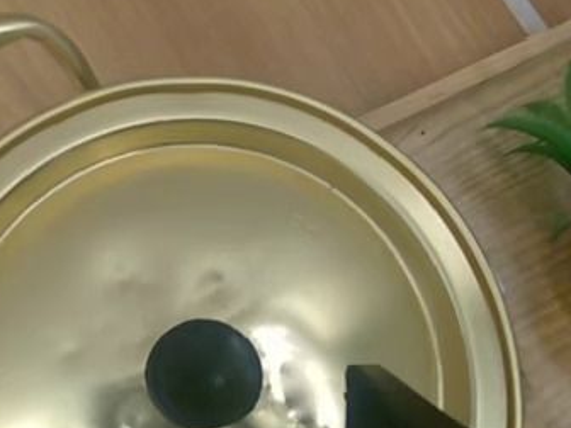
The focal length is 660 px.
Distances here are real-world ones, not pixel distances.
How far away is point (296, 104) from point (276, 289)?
2.15 inches

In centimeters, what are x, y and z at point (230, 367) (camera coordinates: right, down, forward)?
(-1.3, 3.5, 14.7)

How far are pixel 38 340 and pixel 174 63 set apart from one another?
14.9 centimetres

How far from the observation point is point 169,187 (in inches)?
7.43

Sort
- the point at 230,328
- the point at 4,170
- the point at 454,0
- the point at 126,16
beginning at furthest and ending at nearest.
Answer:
1. the point at 454,0
2. the point at 126,16
3. the point at 4,170
4. the point at 230,328

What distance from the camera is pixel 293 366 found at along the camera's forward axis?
0.18m

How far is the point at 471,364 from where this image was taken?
0.611ft

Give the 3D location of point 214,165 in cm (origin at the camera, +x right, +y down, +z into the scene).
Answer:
(-2.1, -1.4, 19.3)

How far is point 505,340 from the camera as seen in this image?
0.613ft

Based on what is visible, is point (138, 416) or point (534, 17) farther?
point (534, 17)

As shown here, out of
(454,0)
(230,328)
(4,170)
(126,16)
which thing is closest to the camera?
(230,328)

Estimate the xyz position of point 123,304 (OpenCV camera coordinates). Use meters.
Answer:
(-0.044, 0.024, 0.174)

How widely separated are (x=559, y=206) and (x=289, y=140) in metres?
0.15

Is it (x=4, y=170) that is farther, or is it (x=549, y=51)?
(x=549, y=51)

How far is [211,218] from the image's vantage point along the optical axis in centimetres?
18.8

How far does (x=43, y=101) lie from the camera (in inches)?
10.32

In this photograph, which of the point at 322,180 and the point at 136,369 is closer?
the point at 136,369

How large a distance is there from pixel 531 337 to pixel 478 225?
4.9cm

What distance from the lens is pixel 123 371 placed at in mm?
167

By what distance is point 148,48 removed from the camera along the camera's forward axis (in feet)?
0.92

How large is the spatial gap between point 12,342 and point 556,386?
206 mm

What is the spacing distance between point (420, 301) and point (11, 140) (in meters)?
0.12

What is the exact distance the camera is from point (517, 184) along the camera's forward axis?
0.950ft
